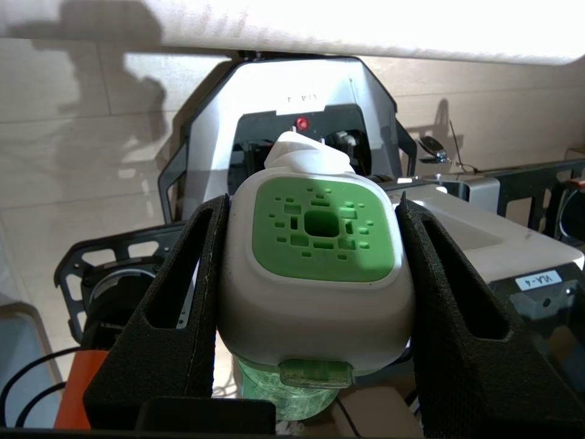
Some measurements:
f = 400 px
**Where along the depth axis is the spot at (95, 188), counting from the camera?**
37.1 in

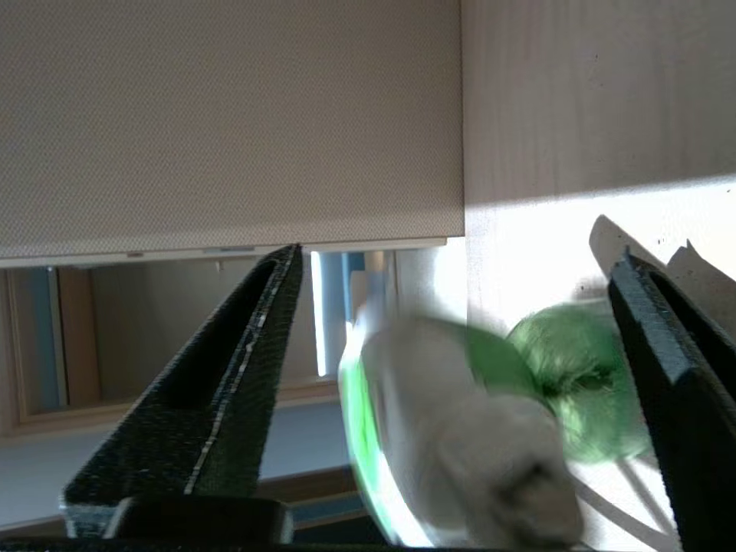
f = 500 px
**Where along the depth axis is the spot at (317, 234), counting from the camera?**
9.3 in

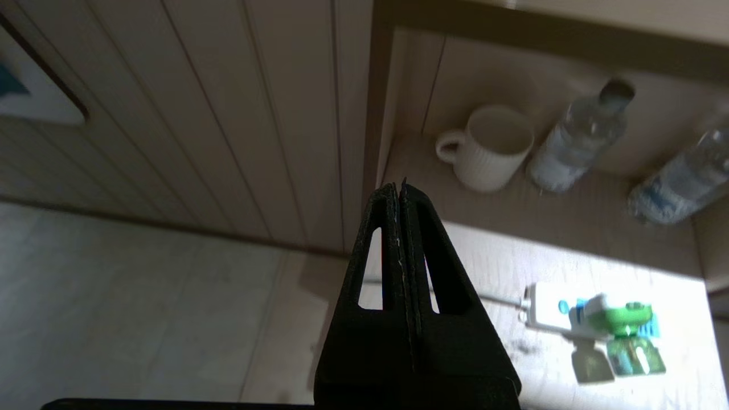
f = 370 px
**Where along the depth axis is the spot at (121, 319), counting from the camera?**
48.6 in

